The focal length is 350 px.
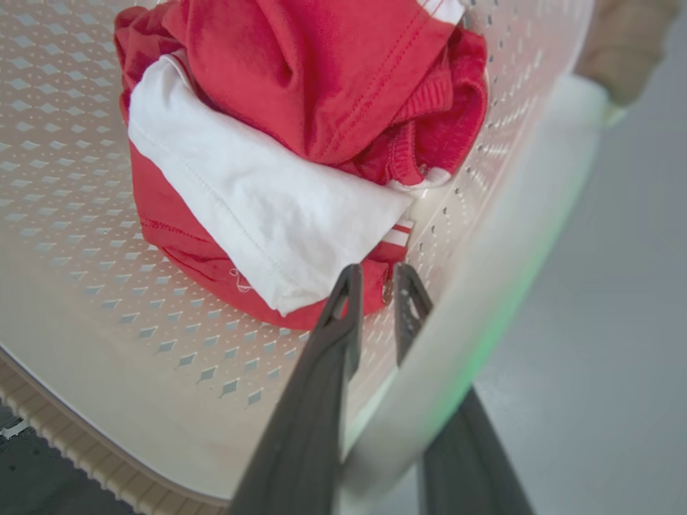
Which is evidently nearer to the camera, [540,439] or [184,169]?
[184,169]

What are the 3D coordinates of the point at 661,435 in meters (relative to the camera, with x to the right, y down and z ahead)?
(0.228, 0.129, 0.229)

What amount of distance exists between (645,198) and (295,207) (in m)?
0.214

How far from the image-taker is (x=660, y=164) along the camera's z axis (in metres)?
0.196

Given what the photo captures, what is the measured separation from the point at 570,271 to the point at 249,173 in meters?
0.211

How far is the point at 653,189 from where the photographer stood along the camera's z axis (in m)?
0.200

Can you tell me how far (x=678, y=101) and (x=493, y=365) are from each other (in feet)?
0.668

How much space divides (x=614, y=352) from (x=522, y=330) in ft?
0.208

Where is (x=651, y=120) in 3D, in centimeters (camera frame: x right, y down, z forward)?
(18.5, -8.3, 19.3)

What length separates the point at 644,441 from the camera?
233mm

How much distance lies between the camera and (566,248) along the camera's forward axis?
8.76 inches

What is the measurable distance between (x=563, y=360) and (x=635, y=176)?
0.133 metres

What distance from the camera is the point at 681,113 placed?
0.613 ft

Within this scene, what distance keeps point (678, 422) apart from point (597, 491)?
0.079 metres

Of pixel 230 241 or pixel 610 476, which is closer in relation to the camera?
pixel 230 241

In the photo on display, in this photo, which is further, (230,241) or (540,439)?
(540,439)

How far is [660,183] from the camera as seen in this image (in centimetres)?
19.8

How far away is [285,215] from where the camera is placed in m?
0.179

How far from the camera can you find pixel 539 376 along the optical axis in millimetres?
247

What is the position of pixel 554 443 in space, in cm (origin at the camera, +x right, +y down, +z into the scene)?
(15.9, 14.1, 25.2)

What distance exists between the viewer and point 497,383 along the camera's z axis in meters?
0.255
